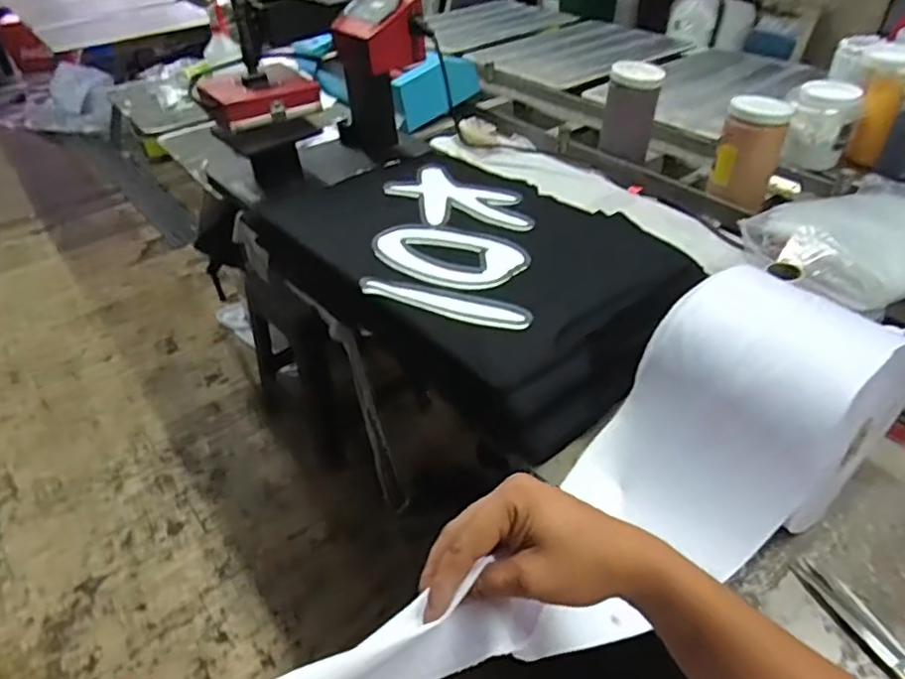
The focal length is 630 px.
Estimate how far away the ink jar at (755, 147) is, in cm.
102.9
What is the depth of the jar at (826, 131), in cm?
112.8
